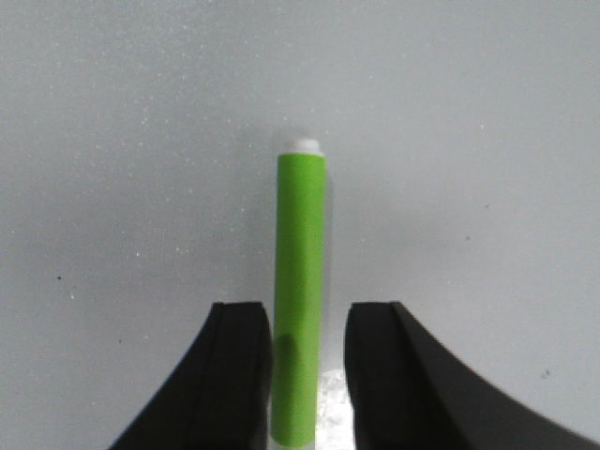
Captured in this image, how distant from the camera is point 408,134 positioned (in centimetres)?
15.7

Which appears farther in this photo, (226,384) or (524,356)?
(524,356)

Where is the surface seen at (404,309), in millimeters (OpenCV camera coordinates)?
(25, 22, 106)

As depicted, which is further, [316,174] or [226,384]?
[316,174]

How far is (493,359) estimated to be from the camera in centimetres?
15.7

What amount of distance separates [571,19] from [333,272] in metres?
0.118

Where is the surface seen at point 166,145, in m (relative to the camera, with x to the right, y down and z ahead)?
(-0.043, -0.023, 0.154)

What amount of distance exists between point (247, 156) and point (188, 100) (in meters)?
0.027

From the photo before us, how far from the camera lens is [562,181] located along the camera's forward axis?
15.8cm

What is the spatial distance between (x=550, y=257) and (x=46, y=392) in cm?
17.4

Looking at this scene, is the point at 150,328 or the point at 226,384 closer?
the point at 226,384

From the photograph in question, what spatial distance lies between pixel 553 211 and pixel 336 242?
7.5 cm

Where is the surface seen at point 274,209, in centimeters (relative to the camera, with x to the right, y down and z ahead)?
(-0.8, -0.2, 15.5)

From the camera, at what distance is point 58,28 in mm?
153

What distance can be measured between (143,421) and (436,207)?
0.116 meters

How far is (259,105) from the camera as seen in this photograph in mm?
155

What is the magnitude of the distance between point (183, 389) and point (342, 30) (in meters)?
0.124

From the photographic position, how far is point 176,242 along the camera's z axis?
0.505 feet

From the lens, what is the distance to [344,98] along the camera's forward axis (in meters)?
0.156

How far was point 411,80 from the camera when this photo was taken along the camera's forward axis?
0.157 m

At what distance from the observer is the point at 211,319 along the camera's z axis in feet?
0.334
